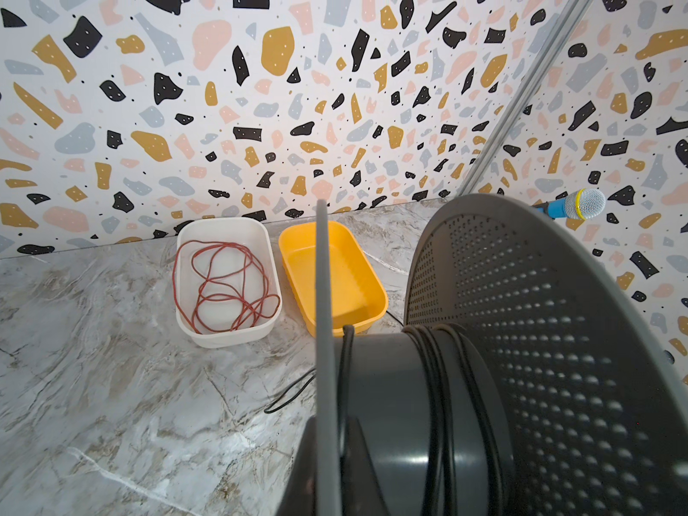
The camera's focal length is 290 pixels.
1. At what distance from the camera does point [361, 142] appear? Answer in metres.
0.674 metres
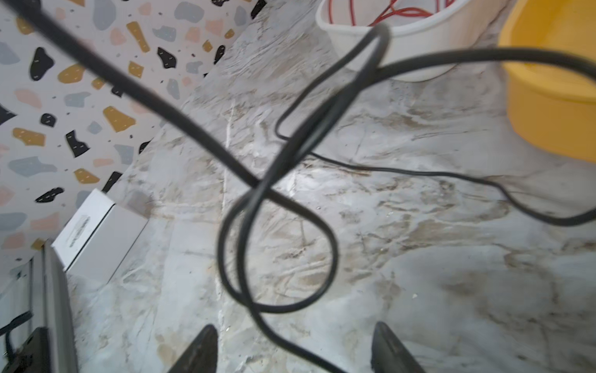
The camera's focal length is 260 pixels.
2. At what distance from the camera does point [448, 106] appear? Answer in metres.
0.232 metres
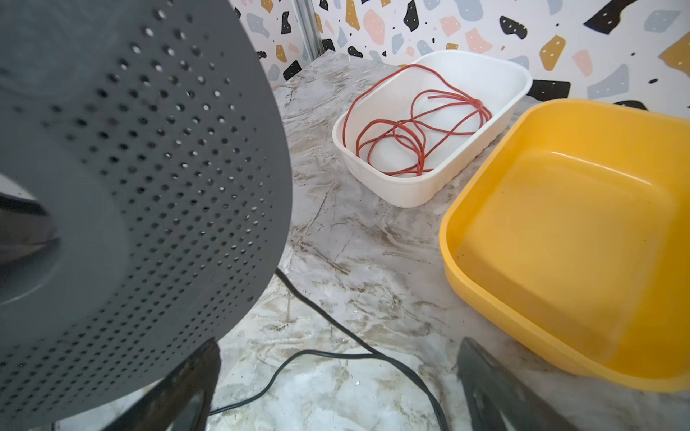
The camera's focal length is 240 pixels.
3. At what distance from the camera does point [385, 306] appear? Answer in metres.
0.253 metres
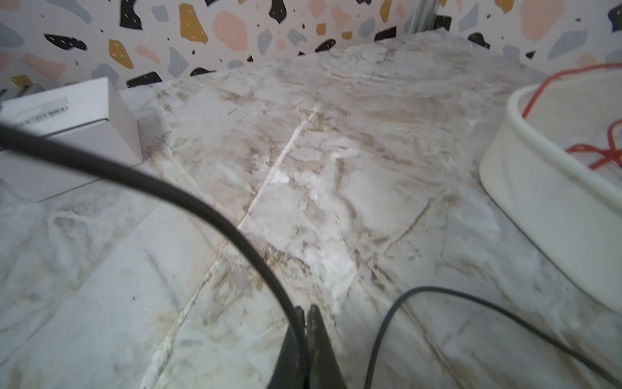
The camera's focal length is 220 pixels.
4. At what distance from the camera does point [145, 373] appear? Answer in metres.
0.123 metres
